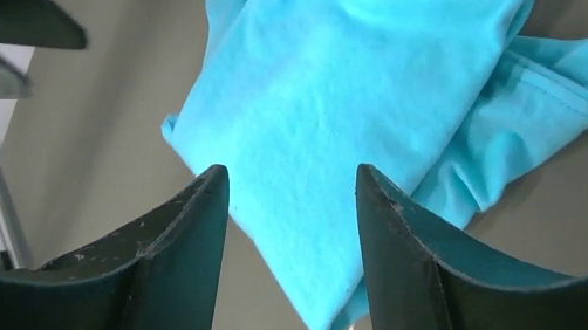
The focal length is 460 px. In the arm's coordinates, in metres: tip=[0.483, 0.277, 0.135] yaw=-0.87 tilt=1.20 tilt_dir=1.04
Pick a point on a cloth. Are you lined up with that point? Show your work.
Cloth: at (364, 47)
Going straight down, the gripper lands at: (416, 186)
Offset right in the picture ~ -0.019 m
Offset up in the picture ~ 0.069 m
Picture right, in the arm's axes = (cos(yaw), sin(yaw)) = (cos(-0.87), sin(-0.87)) = (0.645, -0.764)
Picture up, in the arm's axes = (-sin(yaw), cos(yaw)) = (0.764, 0.645)
Move = offset right * picture right + offset up * picture up = -0.019 * (0.645, -0.764) + 0.069 * (0.764, 0.645) = (0.040, 0.059) m
Target = tip + move = (0.483, 0.277) + (0.040, 0.059) = (0.523, 0.336) m
Length of the move = sqrt(0.040**2 + 0.059**2) = 0.071 m
Lined up (within 0.02 m)? 0.071 >= 0.02, so no
